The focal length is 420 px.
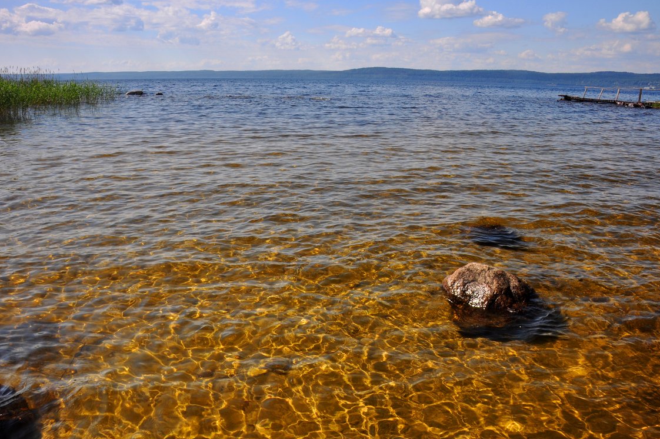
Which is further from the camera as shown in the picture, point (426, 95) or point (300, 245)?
point (426, 95)

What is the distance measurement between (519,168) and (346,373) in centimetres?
1452

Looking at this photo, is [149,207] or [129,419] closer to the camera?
[129,419]

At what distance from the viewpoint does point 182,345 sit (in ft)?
21.3

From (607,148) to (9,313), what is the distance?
85.5ft

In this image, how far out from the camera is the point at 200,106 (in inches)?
1716

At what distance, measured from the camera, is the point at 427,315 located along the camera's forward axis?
289 inches

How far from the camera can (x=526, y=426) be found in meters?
5.13

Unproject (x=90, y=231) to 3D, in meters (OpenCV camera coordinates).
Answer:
(-5.82, 0.29, 10.37)

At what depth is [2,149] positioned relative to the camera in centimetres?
1931

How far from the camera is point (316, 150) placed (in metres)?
20.3

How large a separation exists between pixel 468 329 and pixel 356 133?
20273 mm

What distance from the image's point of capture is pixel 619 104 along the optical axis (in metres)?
53.1

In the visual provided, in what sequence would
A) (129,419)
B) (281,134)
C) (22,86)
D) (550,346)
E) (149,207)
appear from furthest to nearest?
(22,86) > (281,134) > (149,207) > (550,346) > (129,419)

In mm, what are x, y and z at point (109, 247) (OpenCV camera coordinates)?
(-4932, 624, 9541)

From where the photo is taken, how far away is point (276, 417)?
5262 mm

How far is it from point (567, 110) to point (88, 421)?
52807 mm

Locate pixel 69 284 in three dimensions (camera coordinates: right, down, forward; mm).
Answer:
(-4913, 1226, 8058)

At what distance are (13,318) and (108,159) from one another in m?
12.0

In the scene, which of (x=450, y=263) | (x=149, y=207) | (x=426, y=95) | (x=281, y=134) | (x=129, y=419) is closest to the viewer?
(x=129, y=419)

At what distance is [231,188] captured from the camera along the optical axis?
14008 millimetres

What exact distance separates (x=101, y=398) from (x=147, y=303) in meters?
2.25
